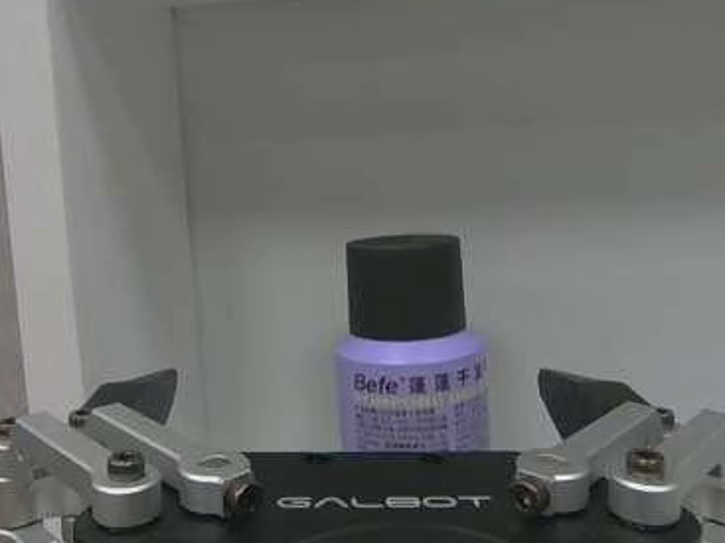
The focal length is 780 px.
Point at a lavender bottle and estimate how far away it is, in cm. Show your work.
Location: (409, 362)
Edge pixels: (342, 343), (484, 343)
Size in pixels = 484 - 342 = 142 px
True size ≈ 4.1 cm
Depth = focal length · true size / size in pixels = 780 · 4.1 / 142 = 22.5 cm
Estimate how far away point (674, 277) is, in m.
0.272
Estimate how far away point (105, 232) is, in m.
0.229
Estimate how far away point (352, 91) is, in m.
0.287
